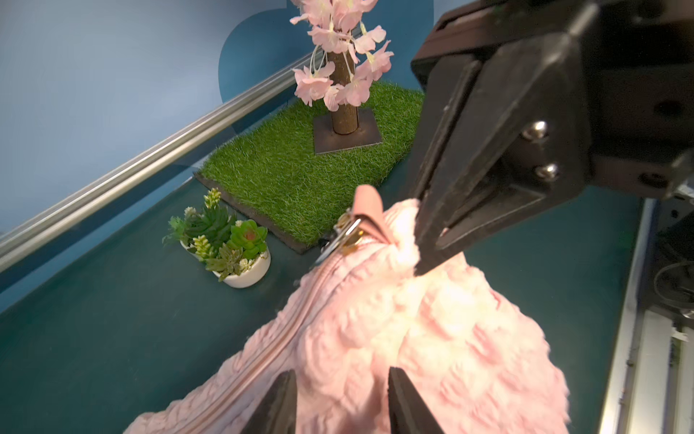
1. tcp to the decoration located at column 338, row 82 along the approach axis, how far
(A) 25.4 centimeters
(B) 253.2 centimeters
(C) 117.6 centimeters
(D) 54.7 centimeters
(A)
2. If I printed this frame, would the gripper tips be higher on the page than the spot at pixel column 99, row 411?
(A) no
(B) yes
(B)
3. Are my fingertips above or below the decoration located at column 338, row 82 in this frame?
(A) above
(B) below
(B)
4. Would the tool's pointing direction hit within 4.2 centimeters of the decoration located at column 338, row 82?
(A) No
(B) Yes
(A)
